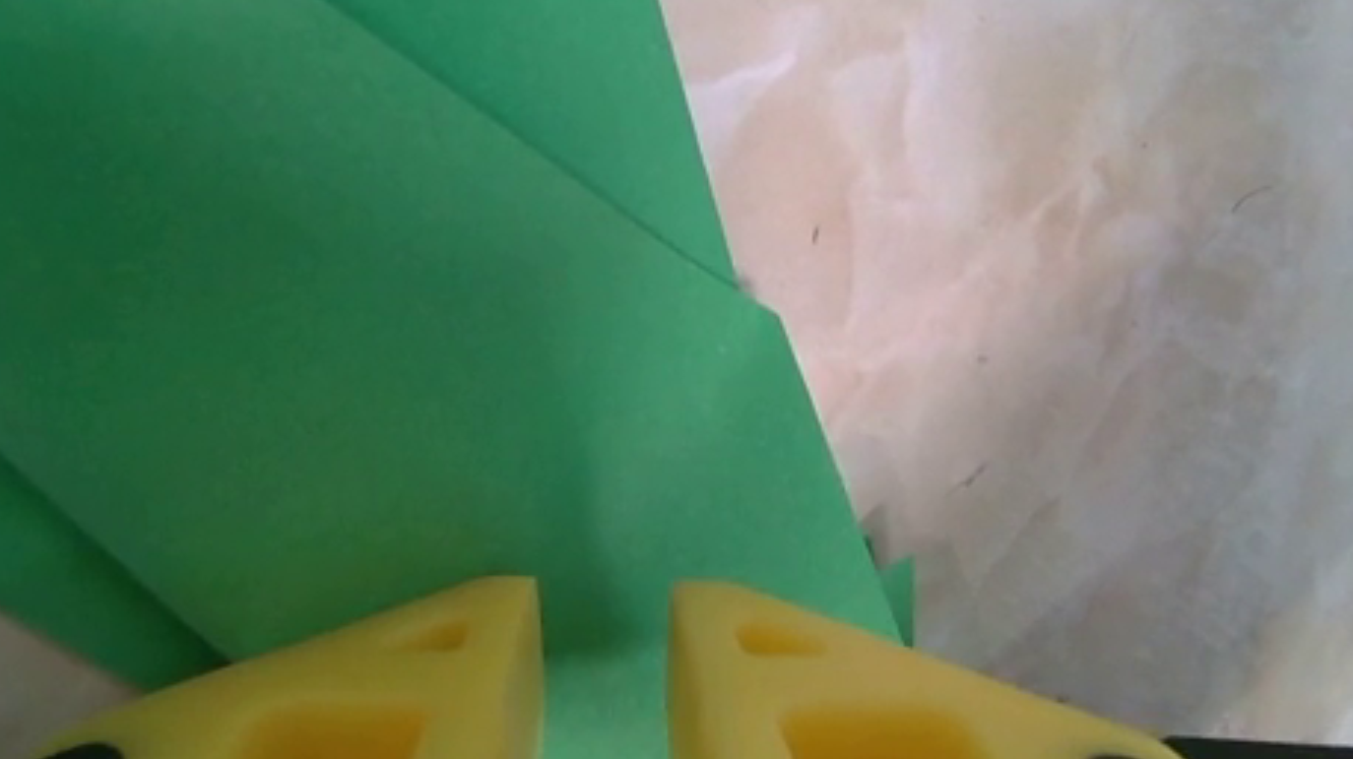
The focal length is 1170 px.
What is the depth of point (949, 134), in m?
0.123
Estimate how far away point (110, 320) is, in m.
0.067
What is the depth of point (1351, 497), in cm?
22.5
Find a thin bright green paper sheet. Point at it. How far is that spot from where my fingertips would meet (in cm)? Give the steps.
Where the fingertips would meet: pixel (605, 631), depth ≈ 9.4 cm
Thin bright green paper sheet: pixel (302, 332), depth ≈ 7.5 cm
Ahead = object depth - fingertip depth = 7.5 - 9.4 = -1.9 cm
Right of the fingertips ≈ -2.0 cm
Down from the fingertips ≈ -2.6 cm
Straight-line distance = sqrt(ahead^2 + right^2 + down^2) = sqrt((-1.9)^2 + (-2.0)^2 + (-2.6)^2) = 3.8 cm
